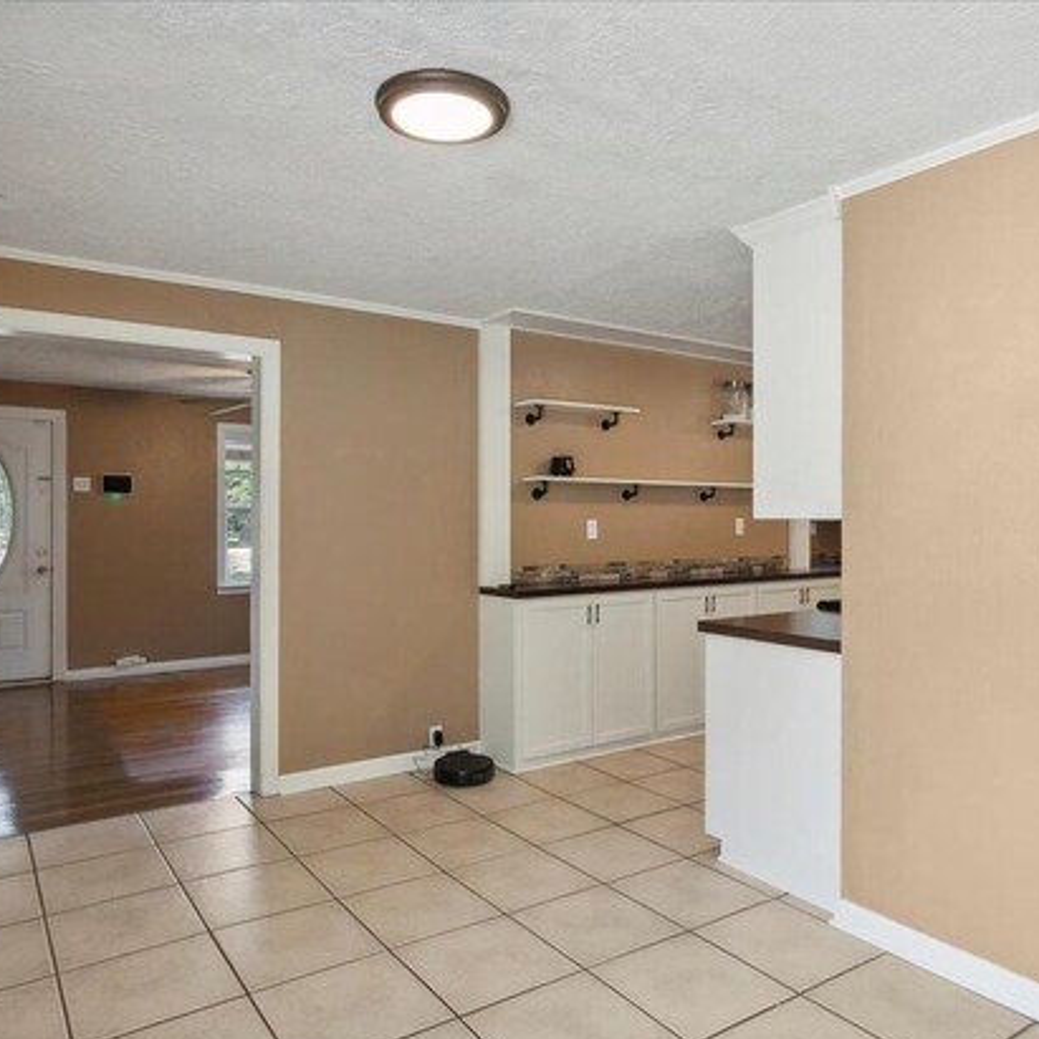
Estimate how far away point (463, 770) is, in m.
4.203
